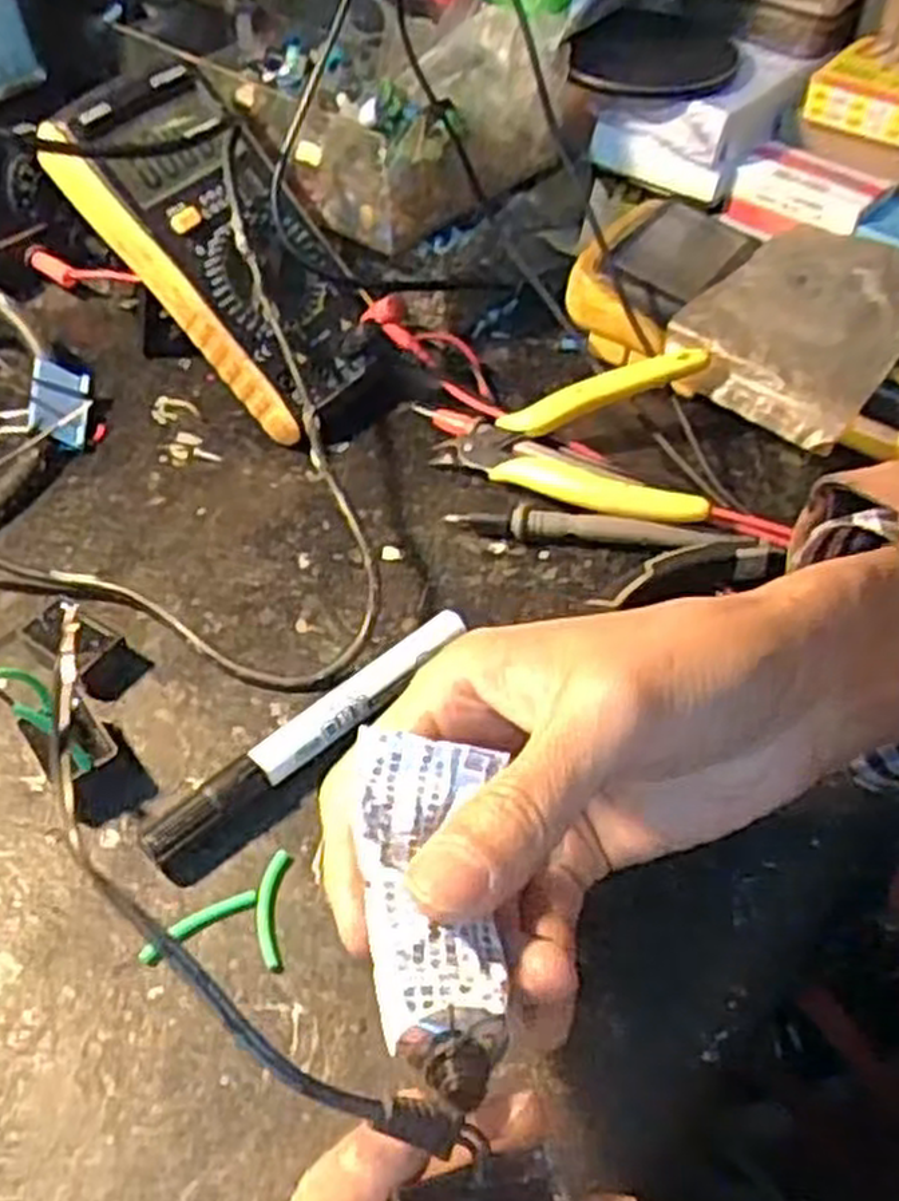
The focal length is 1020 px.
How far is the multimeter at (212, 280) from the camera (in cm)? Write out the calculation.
Edge pixels: (92, 90), (369, 422)
Actual size parallel to the image plane ≈ 19.5 cm
Apparent size = √((369 - 92)² + (422 - 90)²) = 432 px
Depth = focal length · actual size / apparent size = 1020 · 19.5 / 432 = 46.0 cm
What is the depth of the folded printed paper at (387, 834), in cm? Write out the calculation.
Edge pixels: (426, 736), (424, 1054)
Actual size parallel to the image plane ≈ 7.3 cm
Apparent size = √((426 - 424)² + (1054 - 736)²) = 318 px
Depth = focal length · actual size / apparent size = 1020 · 7.3 / 318 = 23.4 cm
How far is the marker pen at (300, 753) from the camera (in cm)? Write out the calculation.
Edge pixels: (144, 853), (463, 619)
Actual size parallel to the image plane ≈ 13.9 cm
Apparent size = √((463 - 144)² + (853 - 619)²) = 396 px
Depth = focal length · actual size / apparent size = 1020 · 13.9 / 396 = 35.8 cm
